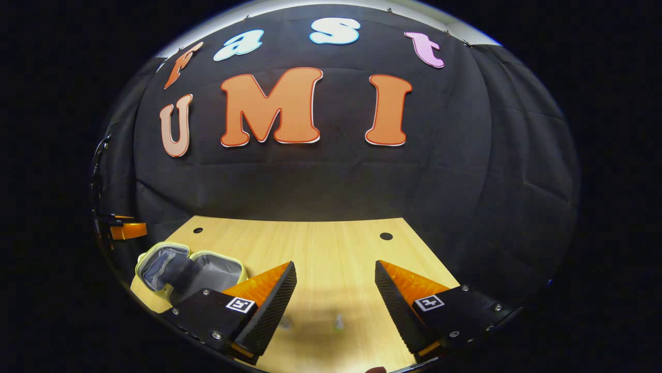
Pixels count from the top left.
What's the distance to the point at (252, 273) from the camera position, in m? Approx. 0.391 meters.
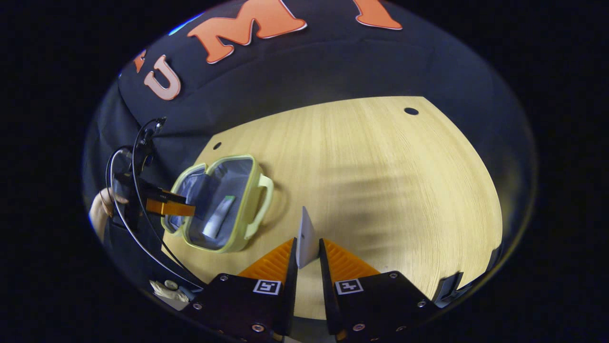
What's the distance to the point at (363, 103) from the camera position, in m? Approx. 0.503 meters.
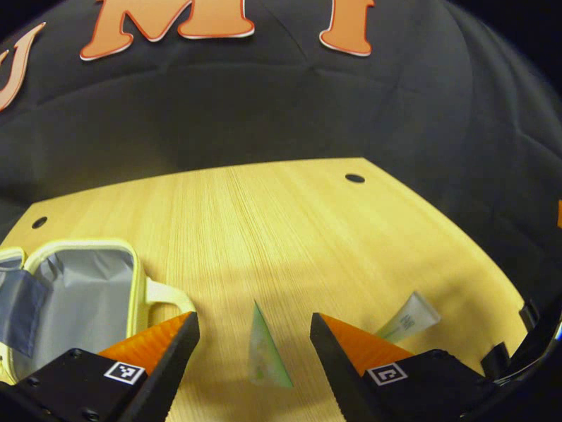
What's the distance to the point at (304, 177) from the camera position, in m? Approx. 0.611 meters.
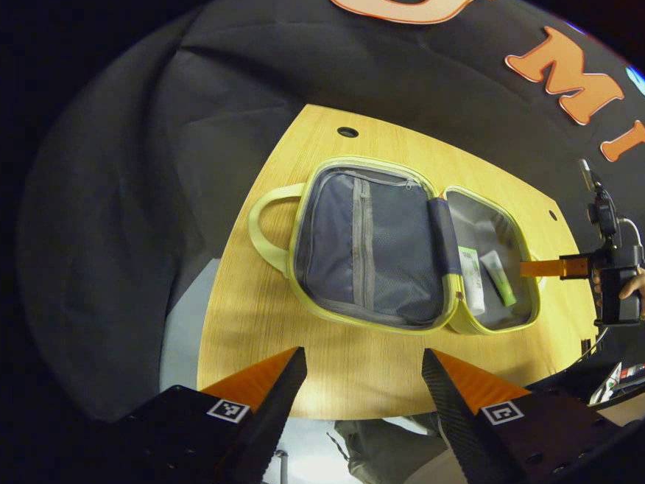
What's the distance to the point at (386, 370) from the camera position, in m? Approx. 0.263 meters.
